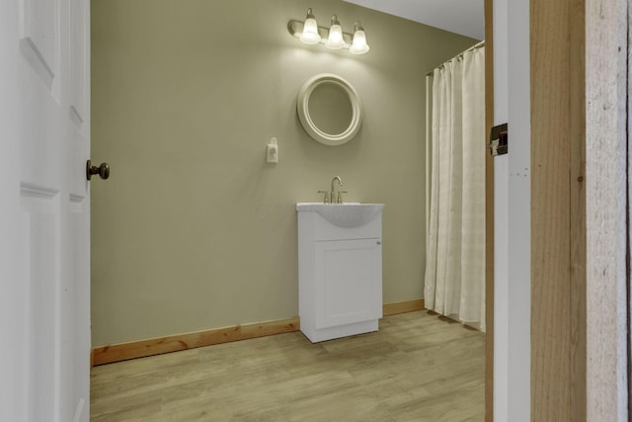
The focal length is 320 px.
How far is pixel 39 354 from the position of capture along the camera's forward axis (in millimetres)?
530

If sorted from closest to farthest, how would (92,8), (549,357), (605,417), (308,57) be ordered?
(605,417), (549,357), (92,8), (308,57)

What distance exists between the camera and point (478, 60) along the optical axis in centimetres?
219

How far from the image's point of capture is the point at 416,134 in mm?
2691

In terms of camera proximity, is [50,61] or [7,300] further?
[50,61]

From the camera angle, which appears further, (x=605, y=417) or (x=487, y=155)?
(x=487, y=155)

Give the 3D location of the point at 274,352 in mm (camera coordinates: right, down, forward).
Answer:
(-252, 848, 1895)

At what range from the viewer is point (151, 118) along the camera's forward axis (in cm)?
190

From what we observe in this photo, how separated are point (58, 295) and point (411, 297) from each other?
2.47m

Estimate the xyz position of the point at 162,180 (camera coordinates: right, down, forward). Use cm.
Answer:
(-94, -19, 192)

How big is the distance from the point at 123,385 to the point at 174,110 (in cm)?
153

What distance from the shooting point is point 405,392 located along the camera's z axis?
1466mm

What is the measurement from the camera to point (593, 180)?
0.35 m

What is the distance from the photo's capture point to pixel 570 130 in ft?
1.22

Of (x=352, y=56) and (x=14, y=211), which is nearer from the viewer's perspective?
(x=14, y=211)

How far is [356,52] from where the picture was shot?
2.37 meters

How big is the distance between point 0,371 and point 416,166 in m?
2.69

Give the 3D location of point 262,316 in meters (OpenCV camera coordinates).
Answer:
(-0.37, 0.72, 2.15)

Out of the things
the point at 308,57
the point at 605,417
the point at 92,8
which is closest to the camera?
the point at 605,417

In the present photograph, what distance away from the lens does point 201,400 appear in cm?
142

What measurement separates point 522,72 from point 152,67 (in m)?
1.99

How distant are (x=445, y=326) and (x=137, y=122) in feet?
8.00

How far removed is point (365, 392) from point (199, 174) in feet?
5.07
